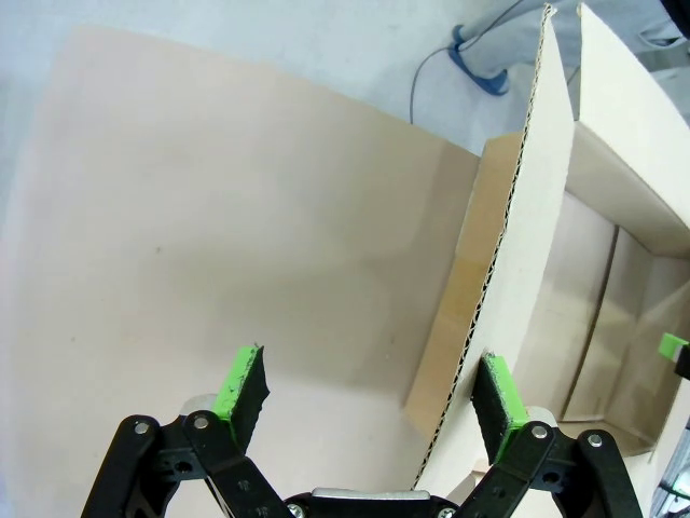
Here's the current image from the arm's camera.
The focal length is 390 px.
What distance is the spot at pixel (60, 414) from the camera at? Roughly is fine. I'd say 23 cm.
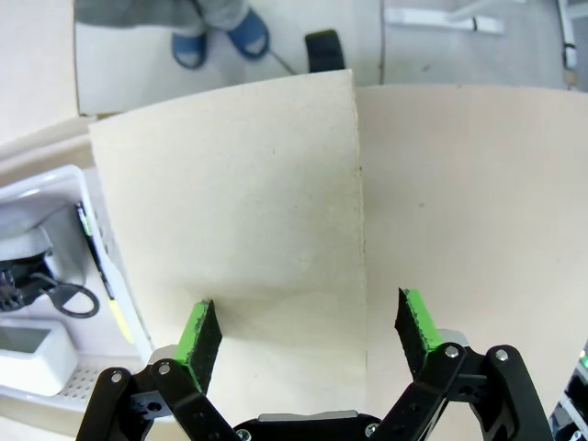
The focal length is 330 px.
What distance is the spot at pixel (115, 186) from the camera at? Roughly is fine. I'd say 13 cm.
